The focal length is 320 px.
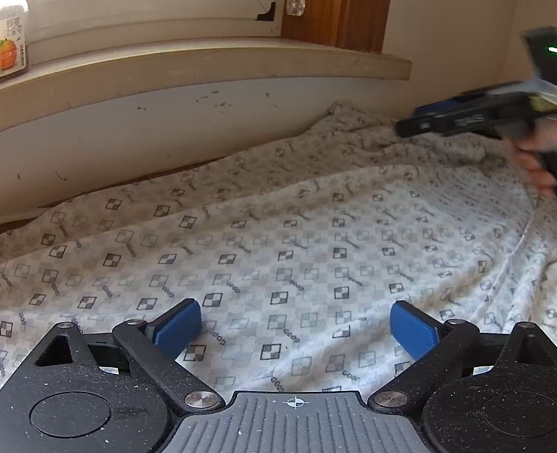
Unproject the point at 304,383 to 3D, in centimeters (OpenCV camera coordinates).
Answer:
(1.0, 6.6, 12.6)

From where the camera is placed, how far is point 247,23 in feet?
1.131

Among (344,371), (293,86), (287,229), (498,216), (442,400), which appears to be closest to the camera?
(442,400)

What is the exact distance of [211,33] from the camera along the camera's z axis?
1.074ft

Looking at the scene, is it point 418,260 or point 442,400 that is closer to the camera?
point 442,400

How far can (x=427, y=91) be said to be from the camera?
0.475m

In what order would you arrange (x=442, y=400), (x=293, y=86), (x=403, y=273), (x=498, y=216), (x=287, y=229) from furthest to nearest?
(x=293, y=86) → (x=498, y=216) → (x=287, y=229) → (x=403, y=273) → (x=442, y=400)

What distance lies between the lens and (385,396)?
2.42 inches

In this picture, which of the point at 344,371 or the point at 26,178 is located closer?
the point at 344,371

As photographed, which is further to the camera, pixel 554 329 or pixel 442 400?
pixel 554 329

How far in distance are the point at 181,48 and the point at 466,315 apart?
0.267 m

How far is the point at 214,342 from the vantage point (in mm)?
144

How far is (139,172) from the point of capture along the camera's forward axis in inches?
10.67

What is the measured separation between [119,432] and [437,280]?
0.184m

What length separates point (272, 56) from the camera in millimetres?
248

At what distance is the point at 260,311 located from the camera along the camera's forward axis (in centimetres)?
15.6

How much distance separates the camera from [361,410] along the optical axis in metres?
0.057

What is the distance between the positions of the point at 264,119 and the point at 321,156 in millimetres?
73

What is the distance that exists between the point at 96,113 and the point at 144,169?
7.1 centimetres

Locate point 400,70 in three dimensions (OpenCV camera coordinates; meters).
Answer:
(0.151, -0.197, 0.353)

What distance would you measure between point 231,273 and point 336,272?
0.059 m

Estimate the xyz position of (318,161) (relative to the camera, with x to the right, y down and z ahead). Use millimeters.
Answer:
(38, -62, 303)

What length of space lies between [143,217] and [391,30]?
37.6 cm
